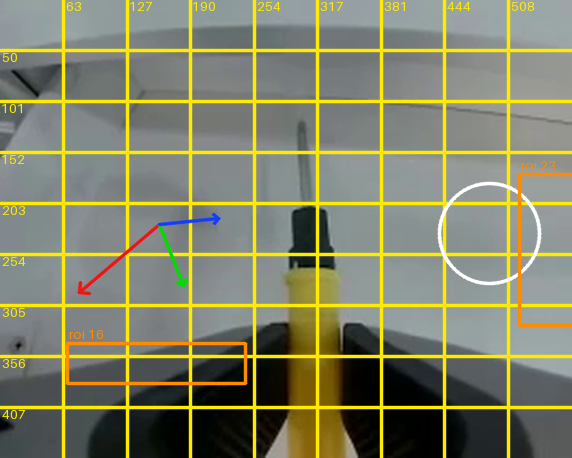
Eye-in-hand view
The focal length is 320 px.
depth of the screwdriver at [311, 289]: 12 cm
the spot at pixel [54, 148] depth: 21 cm
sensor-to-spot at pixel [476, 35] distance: 9 cm
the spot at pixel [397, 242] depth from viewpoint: 19 cm
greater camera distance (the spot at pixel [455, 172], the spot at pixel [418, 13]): the spot at pixel [455, 172]
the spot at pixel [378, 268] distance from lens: 19 cm
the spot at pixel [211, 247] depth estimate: 21 cm
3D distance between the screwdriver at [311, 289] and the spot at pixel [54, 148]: 22 cm
